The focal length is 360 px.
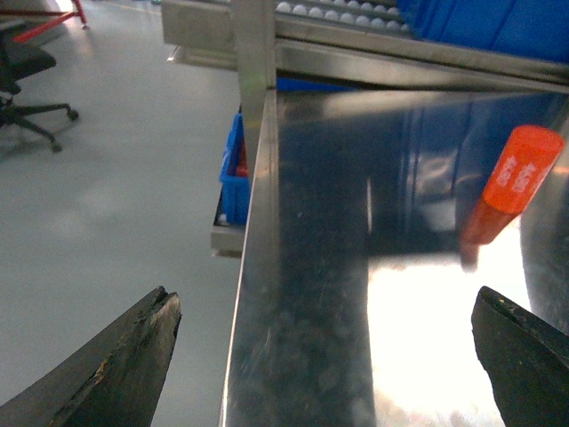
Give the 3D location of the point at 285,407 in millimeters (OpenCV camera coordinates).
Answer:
(-4, 129, 243)

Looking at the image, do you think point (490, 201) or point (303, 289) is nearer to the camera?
point (303, 289)

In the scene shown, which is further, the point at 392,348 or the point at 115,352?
the point at 392,348

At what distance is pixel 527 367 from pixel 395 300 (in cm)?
23.8

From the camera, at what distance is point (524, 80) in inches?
26.16

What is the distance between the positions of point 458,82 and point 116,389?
73.4 cm

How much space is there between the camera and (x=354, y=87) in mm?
661

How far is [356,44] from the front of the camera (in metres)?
0.639

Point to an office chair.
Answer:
(23, 62)

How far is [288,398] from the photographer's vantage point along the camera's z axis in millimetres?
247

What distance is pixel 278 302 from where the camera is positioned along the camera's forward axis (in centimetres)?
30.7

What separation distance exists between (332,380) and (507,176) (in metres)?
0.281

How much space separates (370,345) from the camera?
0.278 meters

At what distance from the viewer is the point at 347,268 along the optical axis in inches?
13.23

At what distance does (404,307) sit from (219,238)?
736 millimetres

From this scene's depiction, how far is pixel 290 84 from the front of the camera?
0.669 meters

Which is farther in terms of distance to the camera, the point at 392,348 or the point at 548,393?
the point at 392,348

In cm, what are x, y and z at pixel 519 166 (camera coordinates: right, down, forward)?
(23.2, -5.5, 35.8)
